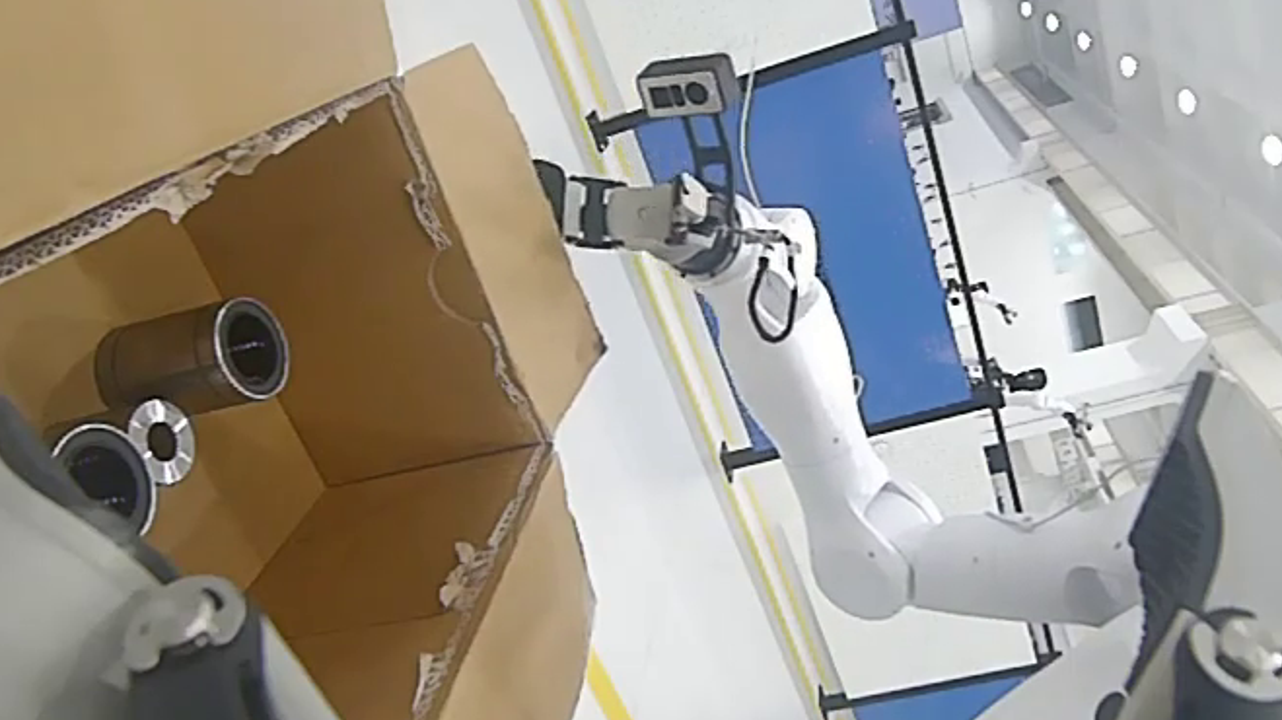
| estimated width of the metal cylinder near <214, 357> (centimetres) | 4.6 |
| the box near <92, 30> depth (from camera) (centimetres) | 25.8 |
| the metal cylinder near <214, 357> observed depth (centimetres) | 41.7 |
